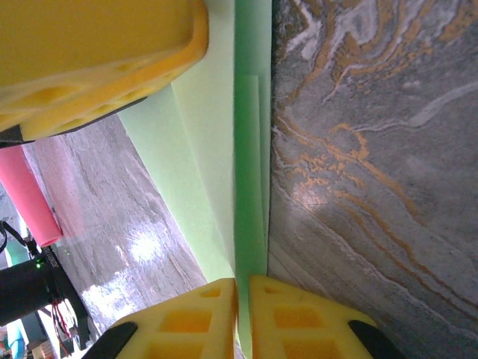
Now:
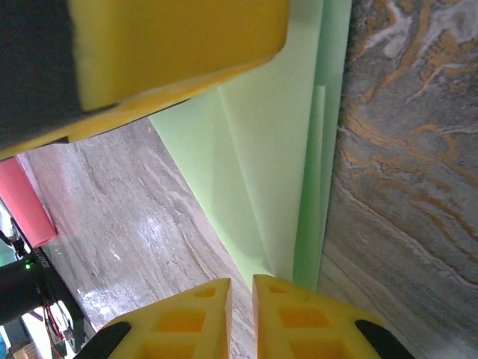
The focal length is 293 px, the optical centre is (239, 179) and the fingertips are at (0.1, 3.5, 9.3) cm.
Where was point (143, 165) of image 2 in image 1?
[124, 168]
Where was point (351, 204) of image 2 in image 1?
[287, 202]
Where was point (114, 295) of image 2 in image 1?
[109, 294]
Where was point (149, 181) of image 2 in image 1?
[129, 183]
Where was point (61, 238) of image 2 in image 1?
[66, 238]
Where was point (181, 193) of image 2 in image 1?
[155, 194]
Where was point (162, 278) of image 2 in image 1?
[145, 276]
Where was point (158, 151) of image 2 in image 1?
[134, 154]
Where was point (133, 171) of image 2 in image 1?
[116, 174]
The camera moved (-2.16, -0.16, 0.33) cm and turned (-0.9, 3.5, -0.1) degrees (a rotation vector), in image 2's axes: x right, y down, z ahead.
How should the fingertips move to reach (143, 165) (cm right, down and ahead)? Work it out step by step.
Match in image 1: (124, 168)
Lens distortion: small
Corrected for the turn = (124, 168) rotated by (0.9, -3.5, 0.1) degrees = (103, 163)
Disparity in x = 103 - 143 = -40 px
Pixels from centre = 103 - 239 = -136 px
Depth = (focal length * move right - pixels from centre * move ahead) / disparity = (293 * (-2.16) - (-136) * 0.33) / (-40) = (-632.88 - (-44.88)) / (-40) = -588 / (-40) = 14.7 cm
Right of the camera = (x - centre x) * depth / focal length = (143 - 239) * 14.7 / 293 = -4.8 cm
Down from the camera = (y - centre y) * depth / focal length = (165 - 179) * 14.7 / 293 = -0.7 cm
Offset = (right, down, depth) - fingertips = (-4.8, -0.7, 14.7) - (0.1, 3.5, 9.3) = (-4.9, -4.2, 5.4) cm
Between the fingers? no
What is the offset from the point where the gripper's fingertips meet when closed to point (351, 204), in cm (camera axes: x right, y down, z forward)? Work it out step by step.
Match in image 1: (287, 202)
Lens distortion: small
Corrected for the turn = (287, 202) rotated by (0.9, -3.5, 0.1) degrees = (269, 197)
Disparity in x = 269 - 351 = -82 px
Pixels from centre = 269 - 239 = 30 px
Depth = (focal length * move right - pixels from centre * move ahead) / disparity = (293 * (-2.16) - 30 * 0.33) / (-82) = (-632.88 - 9.9) / (-82) = -642.78 / (-82) = 7.8 cm
Right of the camera = (x - centre x) * depth / focal length = (351 - 239) * 7.8 / 293 = 3.0 cm
Down from the camera = (y - centre y) * depth / focal length = (204 - 179) * 7.8 / 293 = 0.7 cm
Offset = (right, down, depth) - fingertips = (3.0, 0.7, 7.8) - (0.1, 3.5, 9.3) = (2.9, -2.8, -1.5) cm
Between the fingers? no
